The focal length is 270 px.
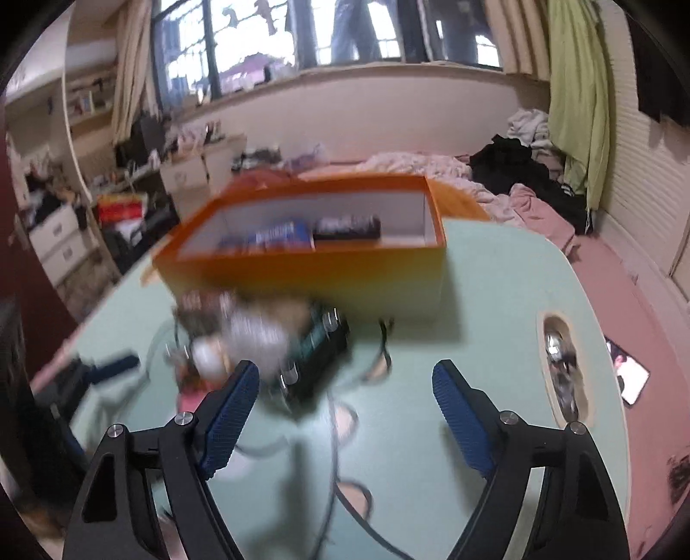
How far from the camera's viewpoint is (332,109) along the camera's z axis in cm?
118.6

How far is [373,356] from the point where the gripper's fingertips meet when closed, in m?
0.054

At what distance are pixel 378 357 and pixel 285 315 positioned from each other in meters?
0.069

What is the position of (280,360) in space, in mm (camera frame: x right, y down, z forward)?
(-35, 37, 141)

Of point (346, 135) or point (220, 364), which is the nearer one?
point (220, 364)

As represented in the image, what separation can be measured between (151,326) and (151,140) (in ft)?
6.304

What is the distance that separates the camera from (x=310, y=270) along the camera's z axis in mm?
171

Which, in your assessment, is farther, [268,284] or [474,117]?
[474,117]

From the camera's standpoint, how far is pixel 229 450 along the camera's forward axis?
2.87 inches

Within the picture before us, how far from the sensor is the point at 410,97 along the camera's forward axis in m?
1.052

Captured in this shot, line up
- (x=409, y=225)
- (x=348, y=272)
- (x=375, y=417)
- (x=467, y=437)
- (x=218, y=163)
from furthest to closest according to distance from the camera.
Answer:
(x=218, y=163)
(x=409, y=225)
(x=348, y=272)
(x=375, y=417)
(x=467, y=437)

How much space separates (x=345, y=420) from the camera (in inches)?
5.79

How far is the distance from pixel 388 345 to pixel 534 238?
0.227 m

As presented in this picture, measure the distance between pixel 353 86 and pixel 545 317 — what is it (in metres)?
1.425

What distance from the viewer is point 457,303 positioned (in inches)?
8.05

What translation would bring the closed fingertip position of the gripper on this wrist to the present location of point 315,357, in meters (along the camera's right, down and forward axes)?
(-0.018, 0.000, 0.022)

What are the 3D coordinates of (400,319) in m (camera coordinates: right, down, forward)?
(0.042, 0.019, 0.196)

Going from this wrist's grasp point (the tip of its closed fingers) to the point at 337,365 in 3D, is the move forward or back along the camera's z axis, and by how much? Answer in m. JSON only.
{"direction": "forward", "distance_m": 0.048}

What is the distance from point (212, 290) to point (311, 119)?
1424 mm

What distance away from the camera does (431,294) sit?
17.3 centimetres

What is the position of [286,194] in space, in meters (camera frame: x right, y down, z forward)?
(-0.061, -0.105, 0.266)

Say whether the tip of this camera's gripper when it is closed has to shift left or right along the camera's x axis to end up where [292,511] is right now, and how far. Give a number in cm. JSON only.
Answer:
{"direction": "left", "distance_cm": 2.9}

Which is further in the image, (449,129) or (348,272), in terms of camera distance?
(449,129)

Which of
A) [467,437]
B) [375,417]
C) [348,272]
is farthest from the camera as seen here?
[348,272]

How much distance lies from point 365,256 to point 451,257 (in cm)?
13.1

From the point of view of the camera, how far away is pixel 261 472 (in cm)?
12.4

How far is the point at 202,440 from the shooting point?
6.2cm
